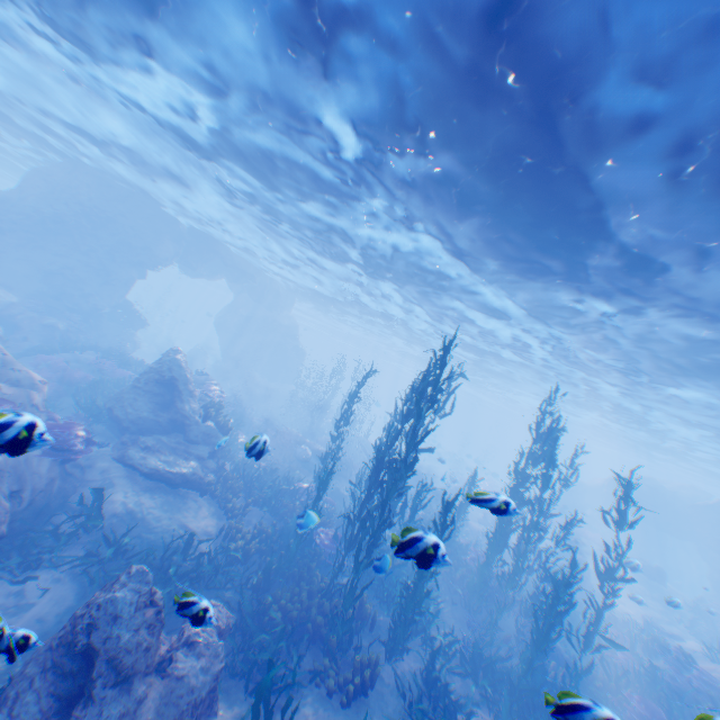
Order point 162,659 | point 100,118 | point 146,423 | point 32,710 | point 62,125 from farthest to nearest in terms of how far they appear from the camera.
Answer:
1. point 62,125
2. point 100,118
3. point 146,423
4. point 162,659
5. point 32,710

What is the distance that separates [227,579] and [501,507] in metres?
8.75

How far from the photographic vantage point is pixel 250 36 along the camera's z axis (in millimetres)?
8078

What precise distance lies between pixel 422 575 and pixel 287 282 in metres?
30.6

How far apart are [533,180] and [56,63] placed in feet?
54.9

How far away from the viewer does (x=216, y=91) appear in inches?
415

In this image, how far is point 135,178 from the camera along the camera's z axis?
22.4 metres

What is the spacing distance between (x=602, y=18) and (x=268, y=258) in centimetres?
2585

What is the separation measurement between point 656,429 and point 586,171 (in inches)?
1231

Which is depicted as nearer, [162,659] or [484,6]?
[484,6]

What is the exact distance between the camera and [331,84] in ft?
27.8

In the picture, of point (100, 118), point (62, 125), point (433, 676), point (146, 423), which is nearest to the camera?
point (433, 676)

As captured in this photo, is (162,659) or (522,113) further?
(522,113)

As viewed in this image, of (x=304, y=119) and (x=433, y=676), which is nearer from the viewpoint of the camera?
(x=433, y=676)

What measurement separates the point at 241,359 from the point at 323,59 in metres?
32.6

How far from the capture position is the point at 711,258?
8.77m

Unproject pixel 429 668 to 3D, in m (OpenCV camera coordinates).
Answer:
(1.70, 7.59, 8.85)

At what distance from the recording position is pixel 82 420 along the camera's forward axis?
14.4 metres

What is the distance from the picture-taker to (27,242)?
908 inches

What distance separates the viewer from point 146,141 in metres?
16.1

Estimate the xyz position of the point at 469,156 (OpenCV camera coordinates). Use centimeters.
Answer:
(270, -499, 885)

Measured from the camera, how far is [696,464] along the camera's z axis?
126ft

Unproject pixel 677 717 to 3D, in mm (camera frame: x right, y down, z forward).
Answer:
(10063, 11309, 11398)
